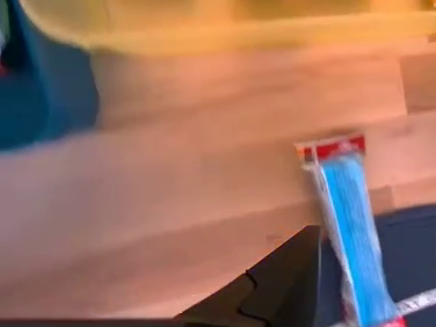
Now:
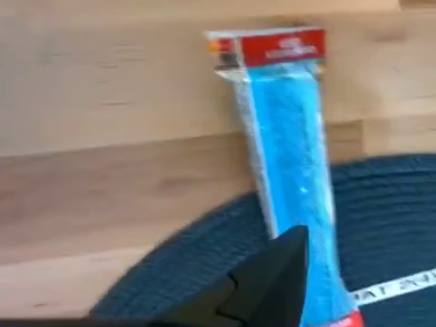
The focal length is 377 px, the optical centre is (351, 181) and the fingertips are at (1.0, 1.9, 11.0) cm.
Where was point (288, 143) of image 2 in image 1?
[347, 205]
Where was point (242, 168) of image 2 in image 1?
[319, 223]
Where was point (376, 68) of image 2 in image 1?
[396, 153]
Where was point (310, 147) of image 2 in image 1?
[361, 206]
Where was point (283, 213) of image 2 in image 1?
[348, 251]
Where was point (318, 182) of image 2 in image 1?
[368, 229]
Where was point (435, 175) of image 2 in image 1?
out of view
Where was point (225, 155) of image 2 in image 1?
[307, 216]
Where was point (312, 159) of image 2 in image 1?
[363, 214]
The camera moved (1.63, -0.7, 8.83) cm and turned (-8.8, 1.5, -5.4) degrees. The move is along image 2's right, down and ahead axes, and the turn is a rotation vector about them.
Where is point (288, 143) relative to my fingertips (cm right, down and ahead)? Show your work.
Match in image 1: (347, 205)
Lens distortion: small
With the camera's turn undone = (347, 205) rotated by (8.8, -1.5, 5.4) degrees = (338, 146)
Shift in x = 338 - 288 = 50 px
Pixels from centre = 338 - 351 = -13 px
Depth = (focal length · move right - pixels from centre · move ahead) / shift = (377 · 1.63 - (-13) · 8.83) / 50 = (614.51 - (-114.79)) / 50 = 729.3 / 50 = 14.6 cm
Right of the camera = (x - centre x) · depth / focal length = (288 - 351) · 14.6 / 377 = -2.4 cm
Down from the camera = (y - centre y) · depth / focal length = (143 - 181) · 14.6 / 377 = -1.5 cm
Offset = (right, down, depth) - fingertips = (-2.4, -1.5, 14.6) - (1.0, 1.9, 11.0) = (-3.4, -3.4, 3.6) cm
Would the fingertips close on that exact spot? no
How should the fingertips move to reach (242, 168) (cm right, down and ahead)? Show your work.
Match in image 1: (319, 223)
Lens distortion: small
With the camera's turn undone = (319, 223) rotated by (8.8, -1.5, 5.4) degrees = (308, 161)
Shift in x = 308 - 242 = 66 px
Pixels from centre = 308 - 351 = -43 px
Depth = (focal length · move right - pixels from centre · move ahead) / shift = (377 · 1.63 - (-43) · 8.83) / 66 = (614.51 - (-379.69)) / 66 = 994.2 / 66 = 15.1 cm
Right of the camera = (x - centre x) · depth / focal length = (242 - 351) · 15.1 / 377 = -4.4 cm
Down from the camera = (y - centre y) · depth / focal length = (168 - 181) · 15.1 / 377 = -0.5 cm
Offset = (right, down, depth) - fingertips = (-4.4, -0.5, 15.1) - (1.0, 1.9, 11.0) = (-5.4, -2.4, 4.1) cm
Would the fingertips close on that exact spot? no
